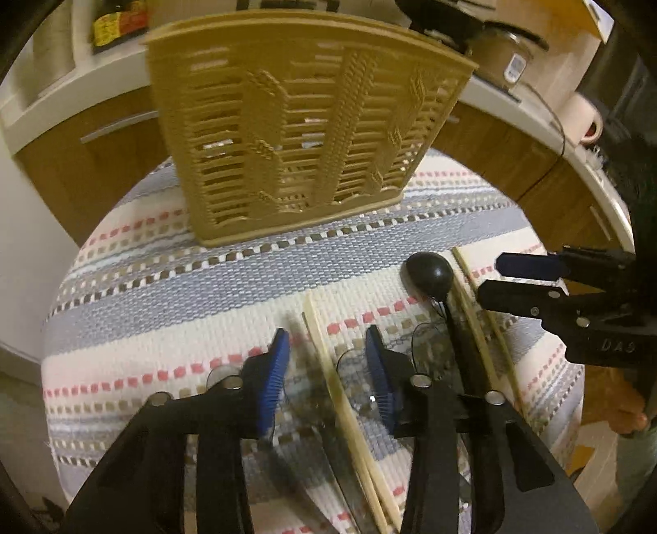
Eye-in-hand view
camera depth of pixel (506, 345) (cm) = 18.3
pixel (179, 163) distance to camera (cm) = 10.6
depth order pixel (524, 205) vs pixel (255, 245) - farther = pixel (524, 205)
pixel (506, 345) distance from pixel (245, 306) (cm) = 22.3
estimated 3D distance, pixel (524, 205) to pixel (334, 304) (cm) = 91.3
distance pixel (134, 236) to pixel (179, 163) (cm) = 10.6
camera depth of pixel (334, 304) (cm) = 17.2
